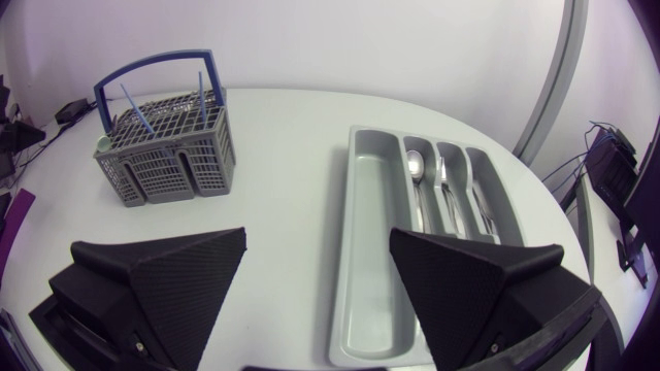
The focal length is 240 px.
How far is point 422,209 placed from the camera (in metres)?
0.336

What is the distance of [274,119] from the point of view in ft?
1.693

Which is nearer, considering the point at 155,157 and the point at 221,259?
the point at 221,259

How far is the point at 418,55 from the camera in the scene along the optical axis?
1.835 ft

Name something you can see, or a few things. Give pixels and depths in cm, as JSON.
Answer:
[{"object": "spoon", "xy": [416, 164], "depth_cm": 38.3}]

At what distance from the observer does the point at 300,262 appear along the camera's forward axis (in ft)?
0.898

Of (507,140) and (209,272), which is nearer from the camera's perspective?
(209,272)

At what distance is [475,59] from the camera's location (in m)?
0.531

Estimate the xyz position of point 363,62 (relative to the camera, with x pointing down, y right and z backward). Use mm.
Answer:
(-310, 120, -595)

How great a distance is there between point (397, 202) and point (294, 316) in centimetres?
21.2

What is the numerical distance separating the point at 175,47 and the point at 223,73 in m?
0.196

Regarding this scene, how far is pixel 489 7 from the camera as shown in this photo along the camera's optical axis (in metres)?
0.407

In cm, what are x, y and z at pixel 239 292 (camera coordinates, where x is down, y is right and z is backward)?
(13.8, -9.4, -23.7)

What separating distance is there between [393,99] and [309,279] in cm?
55.6

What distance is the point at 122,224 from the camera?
0.279 meters

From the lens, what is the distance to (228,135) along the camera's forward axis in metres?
0.335

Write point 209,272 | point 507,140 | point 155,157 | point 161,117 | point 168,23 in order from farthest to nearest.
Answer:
point 507,140
point 168,23
point 161,117
point 155,157
point 209,272

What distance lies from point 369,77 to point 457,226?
481 millimetres
